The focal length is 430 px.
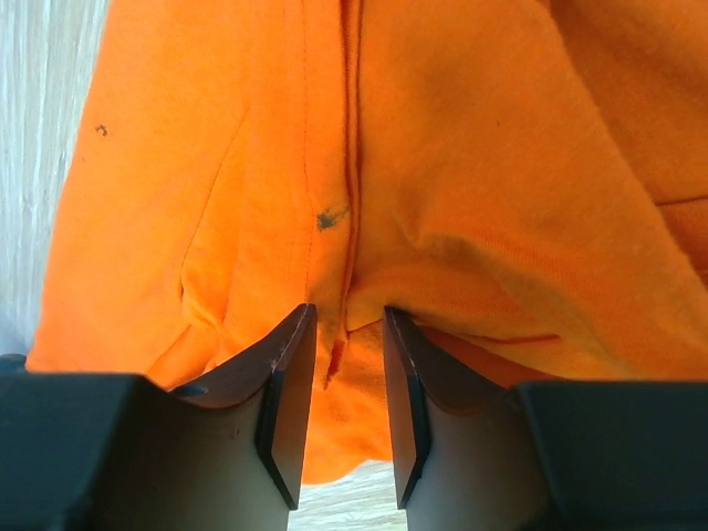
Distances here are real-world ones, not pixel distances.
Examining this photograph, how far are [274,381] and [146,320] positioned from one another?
20.7 centimetres

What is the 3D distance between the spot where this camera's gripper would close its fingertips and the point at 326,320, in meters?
0.011

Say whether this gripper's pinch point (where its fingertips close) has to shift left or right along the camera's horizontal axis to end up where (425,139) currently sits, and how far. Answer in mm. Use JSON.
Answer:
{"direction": "right", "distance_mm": 22}

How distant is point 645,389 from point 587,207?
82mm

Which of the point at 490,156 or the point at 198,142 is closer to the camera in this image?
the point at 490,156

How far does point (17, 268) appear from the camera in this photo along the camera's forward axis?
1.293 feet

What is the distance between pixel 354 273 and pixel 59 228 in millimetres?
206

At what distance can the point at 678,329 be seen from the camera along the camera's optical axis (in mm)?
105

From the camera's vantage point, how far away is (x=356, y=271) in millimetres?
149

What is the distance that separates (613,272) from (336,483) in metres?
0.184

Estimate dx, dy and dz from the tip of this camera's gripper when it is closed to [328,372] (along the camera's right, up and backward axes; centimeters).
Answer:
(-0.8, -2.4, -2.1)

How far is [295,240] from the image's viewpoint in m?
0.154

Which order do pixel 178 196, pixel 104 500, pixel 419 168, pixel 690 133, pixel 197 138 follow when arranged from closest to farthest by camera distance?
pixel 104 500
pixel 690 133
pixel 419 168
pixel 197 138
pixel 178 196

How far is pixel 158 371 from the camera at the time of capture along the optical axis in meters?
0.275

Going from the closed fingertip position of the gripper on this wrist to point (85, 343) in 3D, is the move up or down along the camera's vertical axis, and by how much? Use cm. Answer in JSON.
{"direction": "down", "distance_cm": 4.1}

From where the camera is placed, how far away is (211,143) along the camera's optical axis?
16.5 cm

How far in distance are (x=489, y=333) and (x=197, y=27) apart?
0.136m

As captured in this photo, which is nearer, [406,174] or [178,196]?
[406,174]

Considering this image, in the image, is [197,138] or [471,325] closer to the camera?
[471,325]

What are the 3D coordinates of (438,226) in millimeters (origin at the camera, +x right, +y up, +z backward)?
(24, 11, -125)

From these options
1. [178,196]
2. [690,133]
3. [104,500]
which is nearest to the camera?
[104,500]

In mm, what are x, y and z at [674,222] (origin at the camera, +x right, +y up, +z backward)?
(78, 10, -104)

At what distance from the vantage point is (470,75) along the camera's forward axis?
107mm

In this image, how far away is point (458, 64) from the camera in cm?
10.7

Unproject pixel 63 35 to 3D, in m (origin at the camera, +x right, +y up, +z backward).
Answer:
(-0.137, 0.107, -0.201)

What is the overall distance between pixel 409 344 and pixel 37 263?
0.378m

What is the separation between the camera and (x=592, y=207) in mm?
105
